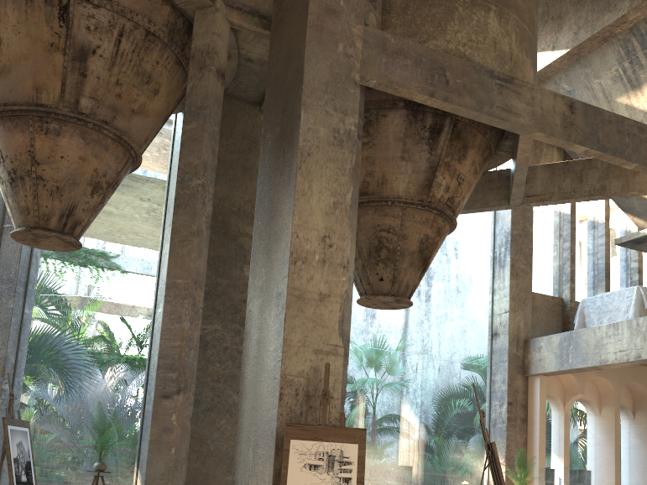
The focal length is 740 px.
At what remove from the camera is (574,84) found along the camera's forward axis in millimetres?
15251

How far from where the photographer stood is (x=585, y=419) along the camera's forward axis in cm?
5608

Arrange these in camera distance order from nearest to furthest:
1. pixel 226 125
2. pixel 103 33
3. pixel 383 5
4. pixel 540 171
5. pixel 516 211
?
pixel 103 33 → pixel 383 5 → pixel 226 125 → pixel 540 171 → pixel 516 211

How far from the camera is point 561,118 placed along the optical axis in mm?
10172

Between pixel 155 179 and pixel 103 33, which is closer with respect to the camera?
pixel 103 33

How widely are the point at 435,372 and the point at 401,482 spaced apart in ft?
35.5

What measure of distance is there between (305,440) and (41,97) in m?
4.97

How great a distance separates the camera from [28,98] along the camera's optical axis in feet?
27.5

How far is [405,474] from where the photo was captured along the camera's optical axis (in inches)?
1964

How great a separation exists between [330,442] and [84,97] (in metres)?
4.92

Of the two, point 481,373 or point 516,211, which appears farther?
point 481,373

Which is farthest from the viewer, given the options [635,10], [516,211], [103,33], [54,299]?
[54,299]

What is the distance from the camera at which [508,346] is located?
47.1 ft

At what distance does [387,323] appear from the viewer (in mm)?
55953

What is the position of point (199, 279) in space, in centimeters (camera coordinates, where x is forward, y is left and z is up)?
(806, 136, -40)

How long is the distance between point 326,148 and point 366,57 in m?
2.08

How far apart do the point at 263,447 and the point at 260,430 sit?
19 cm

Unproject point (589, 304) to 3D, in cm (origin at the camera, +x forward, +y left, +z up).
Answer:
(1409, -505, -118)

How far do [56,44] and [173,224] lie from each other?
2319mm

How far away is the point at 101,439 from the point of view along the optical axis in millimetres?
9503

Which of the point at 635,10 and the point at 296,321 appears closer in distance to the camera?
the point at 296,321

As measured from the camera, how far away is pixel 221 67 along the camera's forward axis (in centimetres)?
887

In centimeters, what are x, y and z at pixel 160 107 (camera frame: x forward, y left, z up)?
(938, 202, 165)
